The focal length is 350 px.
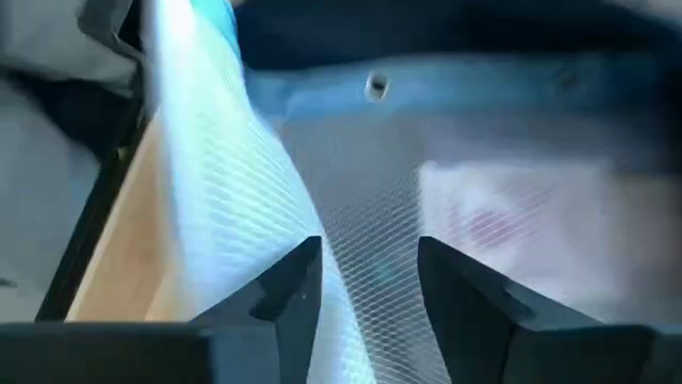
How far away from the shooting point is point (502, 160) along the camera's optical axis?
17.6 cm

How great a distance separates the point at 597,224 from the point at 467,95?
9.0cm

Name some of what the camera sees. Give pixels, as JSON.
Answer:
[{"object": "white mesh pouch", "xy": [346, 304]}]

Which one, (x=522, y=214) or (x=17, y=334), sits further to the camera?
(x=522, y=214)

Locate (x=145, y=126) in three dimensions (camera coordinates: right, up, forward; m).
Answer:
(-0.134, 0.046, 0.234)

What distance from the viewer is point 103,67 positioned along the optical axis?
428 mm

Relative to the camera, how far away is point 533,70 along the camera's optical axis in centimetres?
17.8

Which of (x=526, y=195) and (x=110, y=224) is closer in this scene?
(x=526, y=195)

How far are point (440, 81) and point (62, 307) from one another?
11.01 inches

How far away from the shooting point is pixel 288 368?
6.4 centimetres

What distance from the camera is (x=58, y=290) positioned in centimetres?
22.9

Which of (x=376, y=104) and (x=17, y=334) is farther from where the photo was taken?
(x=376, y=104)

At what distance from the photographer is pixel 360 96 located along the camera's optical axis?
18.9 cm

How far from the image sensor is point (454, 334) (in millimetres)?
80

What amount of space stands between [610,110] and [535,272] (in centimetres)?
9.3

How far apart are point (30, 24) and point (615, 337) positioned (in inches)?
22.72

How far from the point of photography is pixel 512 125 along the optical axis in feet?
0.588

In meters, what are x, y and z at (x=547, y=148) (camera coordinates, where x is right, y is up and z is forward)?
(0.106, 0.023, 0.175)
